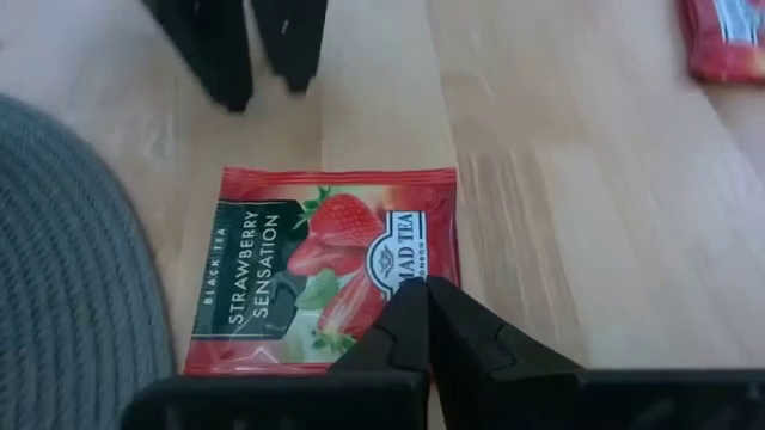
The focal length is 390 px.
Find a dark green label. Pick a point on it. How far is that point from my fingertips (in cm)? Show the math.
Where the fingertips would meet: pixel (421, 286), depth ≈ 11.0 cm
Dark green label: pixel (251, 288), depth ≈ 10.4 cm
Ahead = object depth − fingertip depth = 10.4 − 11.0 = -0.6 cm
Right of the fingertips ≈ -4.6 cm
Down from the fingertips ≈ 0.0 cm
Straight-line distance = √(ahead² + right² + down²) = √((-0.6)² + (-4.6)² + 0.0²) = 4.6 cm
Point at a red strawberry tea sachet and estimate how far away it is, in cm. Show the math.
Location: (325, 237)
Edge pixels: (204, 271), (458, 271)
Apparent span = 458 − 204 = 254 px
True span ≈ 6.9 cm
Depth = focal length × true span ÷ apparent span = 390 × 6.9 ÷ 254 = 10.6 cm
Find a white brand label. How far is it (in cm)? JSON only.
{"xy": [402, 268], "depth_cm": 10.5}
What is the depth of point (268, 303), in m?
0.102
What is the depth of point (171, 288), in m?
0.108
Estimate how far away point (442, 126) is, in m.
0.123
